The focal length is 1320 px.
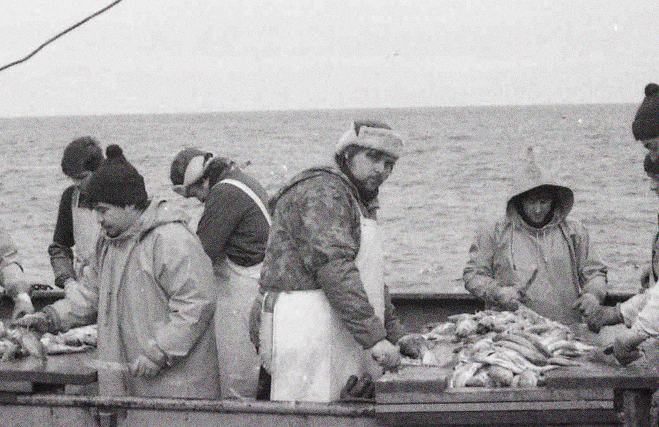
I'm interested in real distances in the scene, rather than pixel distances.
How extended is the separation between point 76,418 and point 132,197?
108 cm

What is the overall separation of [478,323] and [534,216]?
131cm

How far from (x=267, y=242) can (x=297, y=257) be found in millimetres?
595

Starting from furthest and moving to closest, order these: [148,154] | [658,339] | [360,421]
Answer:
[148,154] → [658,339] → [360,421]

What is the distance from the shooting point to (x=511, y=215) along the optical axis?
333 inches

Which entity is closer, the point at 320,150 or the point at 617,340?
the point at 617,340

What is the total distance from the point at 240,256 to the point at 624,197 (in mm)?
37127

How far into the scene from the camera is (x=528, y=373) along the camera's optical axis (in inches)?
229

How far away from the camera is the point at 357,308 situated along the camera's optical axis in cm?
593

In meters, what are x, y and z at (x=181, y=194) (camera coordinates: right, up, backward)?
(-0.98, 0.13, -8.75)

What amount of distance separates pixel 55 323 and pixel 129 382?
0.91 meters

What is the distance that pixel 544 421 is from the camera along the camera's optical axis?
18.4ft

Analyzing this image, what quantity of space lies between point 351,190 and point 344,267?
390 millimetres

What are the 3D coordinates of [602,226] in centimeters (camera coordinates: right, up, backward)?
(735, -36, -3562)

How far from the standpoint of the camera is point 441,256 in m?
32.3

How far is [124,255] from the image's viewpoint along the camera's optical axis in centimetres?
636

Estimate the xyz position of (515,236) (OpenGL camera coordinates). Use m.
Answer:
(1.18, -0.15, -8.40)

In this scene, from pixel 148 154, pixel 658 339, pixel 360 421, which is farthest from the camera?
pixel 148 154

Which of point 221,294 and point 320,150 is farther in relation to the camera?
point 320,150

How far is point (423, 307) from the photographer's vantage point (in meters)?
9.82

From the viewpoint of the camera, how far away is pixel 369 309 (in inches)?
235

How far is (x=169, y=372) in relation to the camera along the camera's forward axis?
6.33 m
